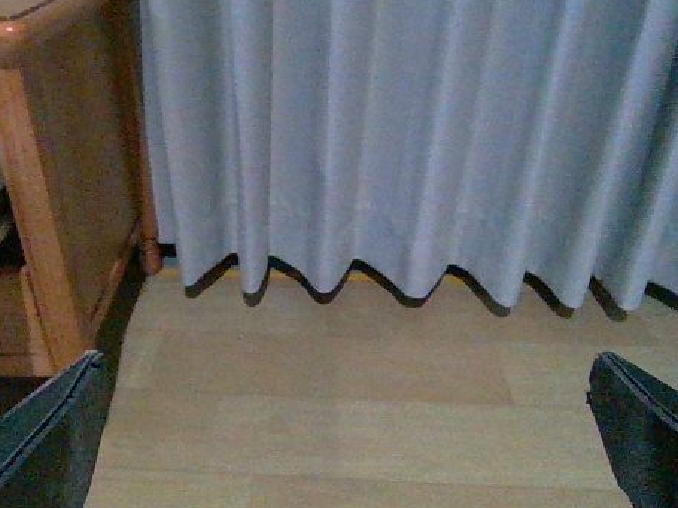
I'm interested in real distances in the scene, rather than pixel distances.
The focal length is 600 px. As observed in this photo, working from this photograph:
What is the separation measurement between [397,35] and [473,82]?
0.395 feet

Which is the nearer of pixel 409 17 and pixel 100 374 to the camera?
pixel 100 374

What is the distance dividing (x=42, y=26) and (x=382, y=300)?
0.682 metres

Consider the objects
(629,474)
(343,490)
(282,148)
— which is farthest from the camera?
(282,148)

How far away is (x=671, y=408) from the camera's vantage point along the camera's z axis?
0.086 meters

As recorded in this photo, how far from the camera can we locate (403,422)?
79.3 centimetres

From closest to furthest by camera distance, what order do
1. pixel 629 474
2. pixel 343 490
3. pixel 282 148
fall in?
pixel 629 474 < pixel 343 490 < pixel 282 148

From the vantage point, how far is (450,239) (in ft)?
3.151

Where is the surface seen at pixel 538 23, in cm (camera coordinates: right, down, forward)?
(25.3, -29.4, 76.4)

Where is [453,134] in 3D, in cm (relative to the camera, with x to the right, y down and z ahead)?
(16.0, -16.8, 84.4)

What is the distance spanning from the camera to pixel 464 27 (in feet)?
2.488

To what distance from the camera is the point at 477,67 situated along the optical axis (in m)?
0.794

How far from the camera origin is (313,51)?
78.6cm

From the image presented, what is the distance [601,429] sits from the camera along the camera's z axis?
0.335ft

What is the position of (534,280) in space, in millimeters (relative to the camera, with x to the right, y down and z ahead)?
(343, 47, 1076)

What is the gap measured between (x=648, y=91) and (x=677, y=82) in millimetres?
48

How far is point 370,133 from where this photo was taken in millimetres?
857

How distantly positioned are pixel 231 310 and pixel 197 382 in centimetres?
16.8

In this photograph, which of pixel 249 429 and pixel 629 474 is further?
pixel 249 429

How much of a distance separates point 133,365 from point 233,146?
0.356 m

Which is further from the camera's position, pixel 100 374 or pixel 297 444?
pixel 297 444

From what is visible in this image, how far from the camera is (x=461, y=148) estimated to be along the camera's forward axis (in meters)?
0.861

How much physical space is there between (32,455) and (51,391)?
12 mm
